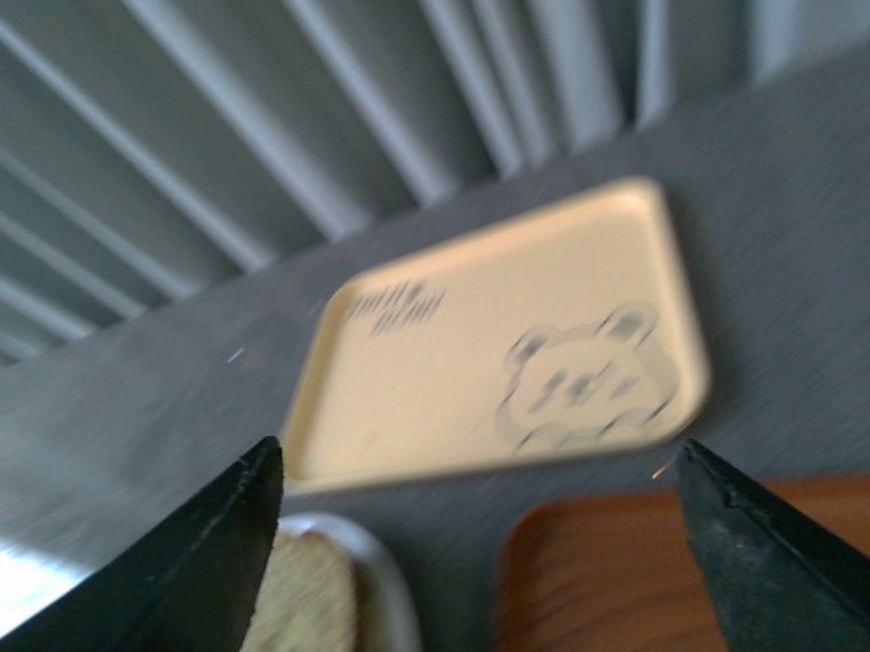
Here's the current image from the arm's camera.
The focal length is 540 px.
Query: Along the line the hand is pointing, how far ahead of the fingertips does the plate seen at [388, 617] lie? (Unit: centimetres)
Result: approx. 8.5 centimetres
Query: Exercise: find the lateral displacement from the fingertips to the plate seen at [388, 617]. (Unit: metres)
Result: left by 0.032 metres
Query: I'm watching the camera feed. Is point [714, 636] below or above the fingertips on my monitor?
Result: below
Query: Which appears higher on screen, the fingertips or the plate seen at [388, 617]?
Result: the fingertips
